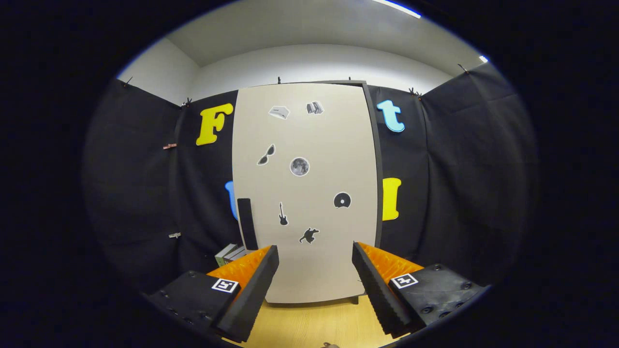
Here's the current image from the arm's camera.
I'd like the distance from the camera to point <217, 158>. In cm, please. 77.8cm
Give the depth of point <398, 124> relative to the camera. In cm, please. 88.3cm
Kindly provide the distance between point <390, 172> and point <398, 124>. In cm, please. 37.6cm
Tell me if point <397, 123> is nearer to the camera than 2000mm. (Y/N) Y
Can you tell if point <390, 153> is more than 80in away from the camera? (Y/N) N
